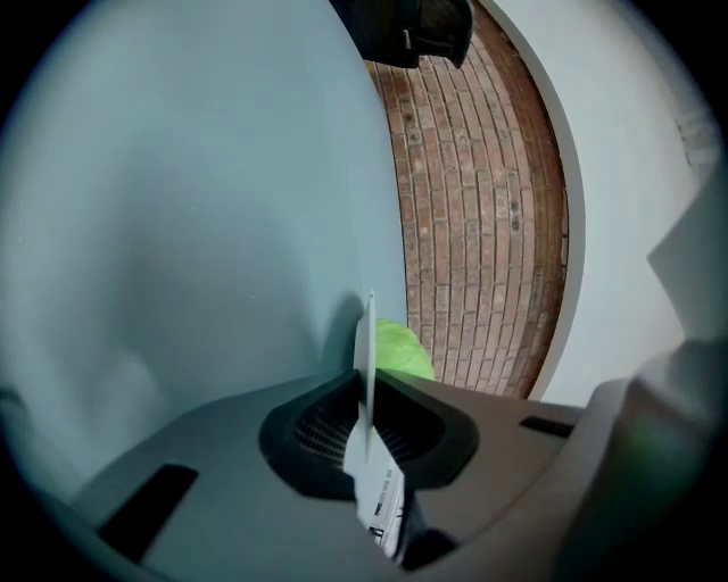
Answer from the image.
- does the spot at pixel 432,171 exceed 98 cm in distance from the camera
Format: JSON
- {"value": false}
- What's the camera depth reading for the spot at pixel 472,167 (cm)? Format: JSON
- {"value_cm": 46.6}
- Find the distance between the spot at pixel 486,263 and the camera. I need it in cm. Format: JSON
- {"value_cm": 54.3}
- Could you check if the spot at pixel 433,185 is closer to the camera than 110 cm? Format: JSON
- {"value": true}
- In this picture, how far from the camera is the spot at pixel 498,262 (cm)? Format: JSON
- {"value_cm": 52.7}
- Not the pixel distance, the real one: how far is the spot at pixel 432,171 from the spot at pixel 486,263 (cm)? Format: JSON
- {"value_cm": 38.2}
- Please report the distance between the lens and the spot at pixel 433,242. I need it in cm. Format: JSON
- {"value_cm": 58.3}
- What is the Euclidean distance between the spot at pixel 433,185 and the spot at pixel 479,263 (cm)? Format: JSON
- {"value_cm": 32.2}
